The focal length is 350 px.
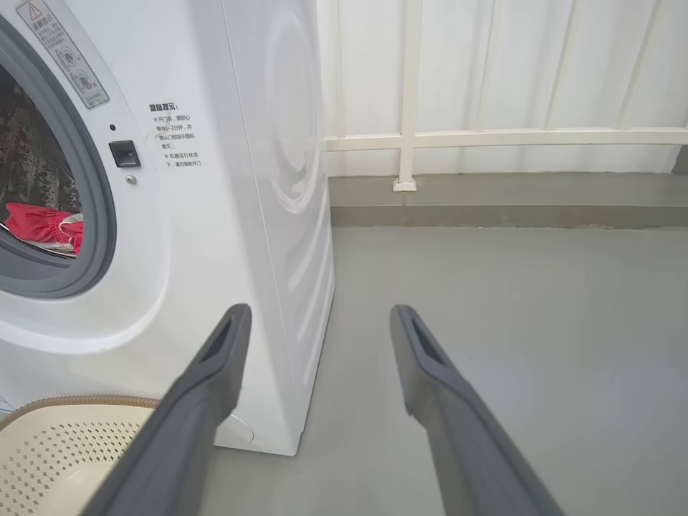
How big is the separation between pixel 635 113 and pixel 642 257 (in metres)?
0.378

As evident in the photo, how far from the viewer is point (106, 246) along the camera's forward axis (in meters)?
0.315

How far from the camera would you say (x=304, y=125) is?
0.424 meters

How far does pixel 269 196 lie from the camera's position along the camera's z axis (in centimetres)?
32.5

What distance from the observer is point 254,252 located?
0.297 m

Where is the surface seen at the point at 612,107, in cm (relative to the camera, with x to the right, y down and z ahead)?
(66.7, -37.5, 91.5)

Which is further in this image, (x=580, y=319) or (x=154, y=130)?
(x=580, y=319)

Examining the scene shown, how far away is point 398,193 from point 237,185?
78.6cm

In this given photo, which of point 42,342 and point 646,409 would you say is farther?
point 646,409

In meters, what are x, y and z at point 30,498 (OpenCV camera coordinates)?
(-0.421, 0.327, 0.415)

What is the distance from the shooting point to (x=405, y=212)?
96.0 cm

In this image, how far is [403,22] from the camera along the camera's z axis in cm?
82.0

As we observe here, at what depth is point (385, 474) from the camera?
0.464m

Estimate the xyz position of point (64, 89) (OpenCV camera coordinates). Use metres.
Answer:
(-0.212, -0.128, 0.240)

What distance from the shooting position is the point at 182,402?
6.1 cm

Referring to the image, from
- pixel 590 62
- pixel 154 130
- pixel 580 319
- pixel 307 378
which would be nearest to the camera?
pixel 154 130

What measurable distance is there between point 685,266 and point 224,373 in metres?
1.035

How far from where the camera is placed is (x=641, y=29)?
814 millimetres

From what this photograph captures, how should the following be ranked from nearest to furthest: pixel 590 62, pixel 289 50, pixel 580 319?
pixel 289 50 → pixel 580 319 → pixel 590 62

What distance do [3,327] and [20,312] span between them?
4.1 cm

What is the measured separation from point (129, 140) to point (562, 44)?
0.992m

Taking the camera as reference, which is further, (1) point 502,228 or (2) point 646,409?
(1) point 502,228

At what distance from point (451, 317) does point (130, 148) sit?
2.021ft
